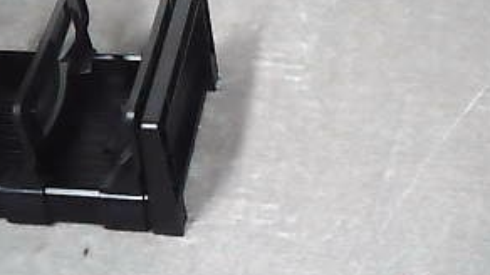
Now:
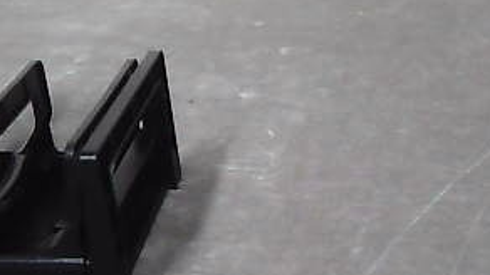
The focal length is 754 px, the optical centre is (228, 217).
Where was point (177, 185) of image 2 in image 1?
[215, 86]
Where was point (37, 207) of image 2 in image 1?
[84, 116]
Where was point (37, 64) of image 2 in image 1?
out of view
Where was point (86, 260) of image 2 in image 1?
[145, 197]
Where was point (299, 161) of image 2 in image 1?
[333, 57]
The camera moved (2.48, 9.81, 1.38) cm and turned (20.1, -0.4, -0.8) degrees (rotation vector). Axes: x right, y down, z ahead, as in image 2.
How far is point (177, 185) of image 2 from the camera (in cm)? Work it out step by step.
In image 1: (215, 86)
Lens distortion: small
Corrected for the turn = (215, 86) rotated by (-20.1, 0.4, 0.8) degrees = (220, 353)
Disparity in y = 353 - 185 = 168 px
Pixels from centre = 353 - 217 = 136 px
Depth = (focal length × move down - pixels from centre × move ahead) / disparity = (754 × 9.81 - 136 × 1.38) / 168 = (7396.74 - 187.68) / 168 = 7209.06 / 168 = 42.9 cm
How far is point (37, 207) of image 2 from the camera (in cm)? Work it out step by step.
In image 1: (84, 116)
Lens distortion: small
Corrected for the turn = (84, 116) rotated by (-20.1, 0.4, 0.8) degrees = (87, 382)
Disparity in y = 382 - 207 = 175 px
Pixels from centre = 382 - 217 = 165 px
Depth = (focal length × move down - pixels from centre × move ahead) / disparity = (754 × 9.81 - 165 × 1.38) / 175 = (7396.74 - 227.7) / 175 = 7169.04 / 175 = 41.0 cm
